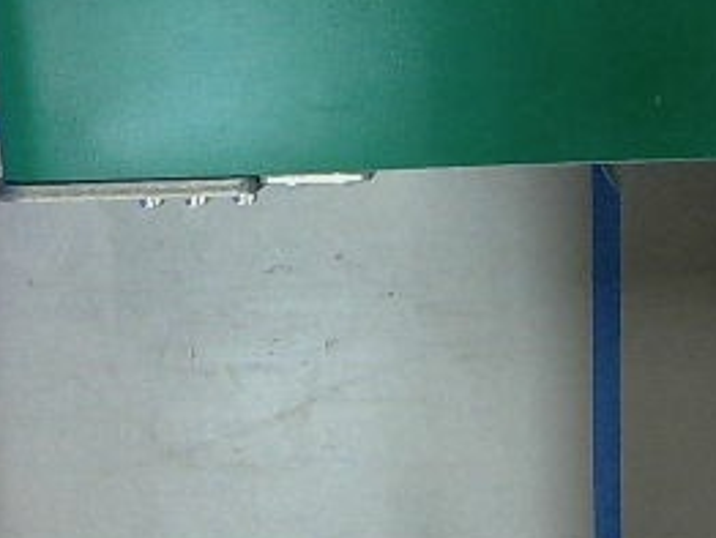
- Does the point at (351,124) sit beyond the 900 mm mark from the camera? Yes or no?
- no
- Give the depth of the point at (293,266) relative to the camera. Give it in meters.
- 0.455 m
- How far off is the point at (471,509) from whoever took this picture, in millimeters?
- 470 mm
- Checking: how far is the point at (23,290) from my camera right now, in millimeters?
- 470 mm
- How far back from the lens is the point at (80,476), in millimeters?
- 486 mm
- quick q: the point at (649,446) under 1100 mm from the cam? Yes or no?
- yes
